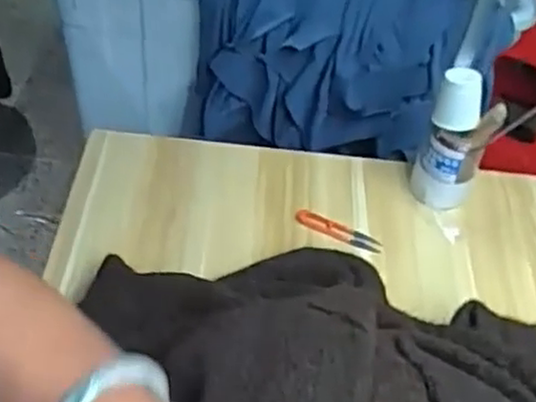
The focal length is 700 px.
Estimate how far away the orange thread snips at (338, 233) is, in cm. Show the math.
Edge pixels: (295, 213), (381, 249)
Physical size ≈ 12.5 cm
Apparent size = √((381 - 295)² + (249 - 213)²) = 93 px
Distance = focal length × physical size / apparent size = 700 × 12.5 / 93 = 94.1 cm
